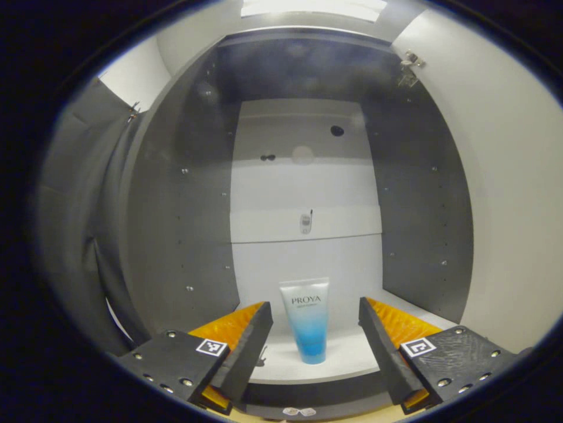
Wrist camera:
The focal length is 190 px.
camera to the cabinet at [427, 235] distance pls
(in cm)
25.1
What distance separates the cabinet at [427, 235] from the spot at pixel [237, 111]? (in cm)
61.0
please estimate depth for the tube at [306, 320]
(in cm)
17.7
